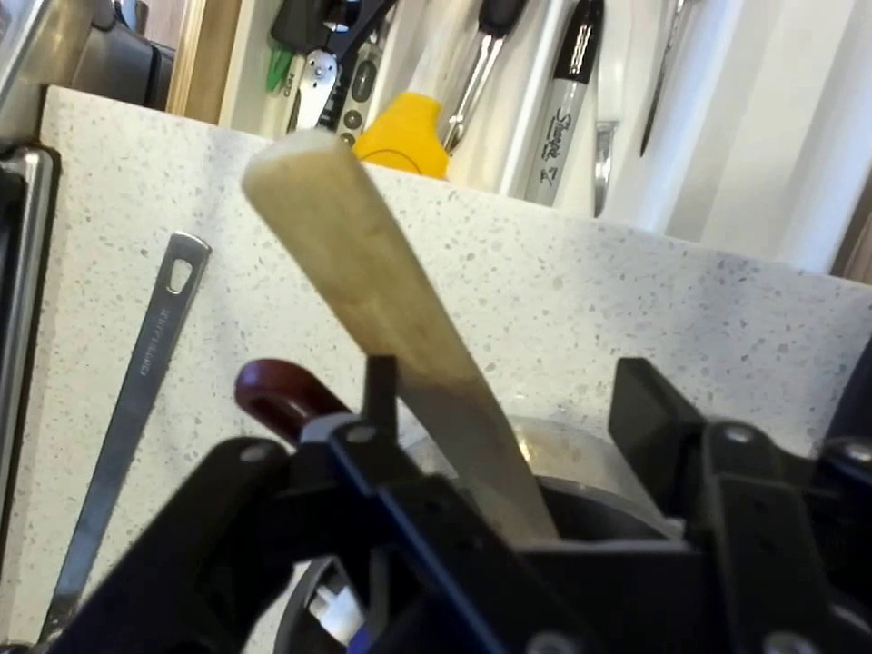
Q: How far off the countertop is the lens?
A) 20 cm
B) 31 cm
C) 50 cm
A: B) 31 cm
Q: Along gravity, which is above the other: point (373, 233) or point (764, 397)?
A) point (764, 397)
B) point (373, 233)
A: B) point (373, 233)
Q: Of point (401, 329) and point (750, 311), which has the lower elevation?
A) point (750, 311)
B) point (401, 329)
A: A) point (750, 311)
